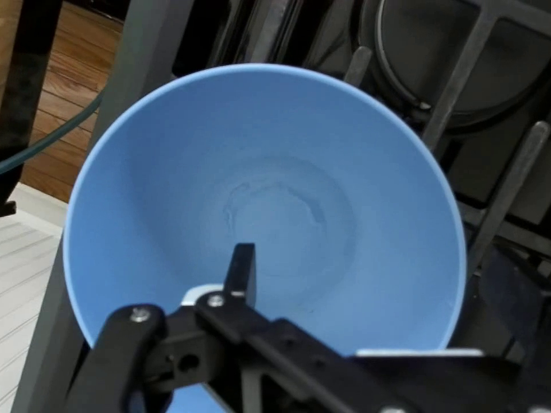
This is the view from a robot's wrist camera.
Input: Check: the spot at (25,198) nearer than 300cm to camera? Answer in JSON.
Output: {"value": true}
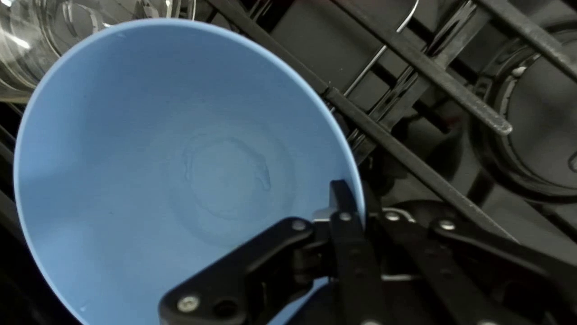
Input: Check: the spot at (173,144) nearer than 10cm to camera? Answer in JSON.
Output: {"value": false}
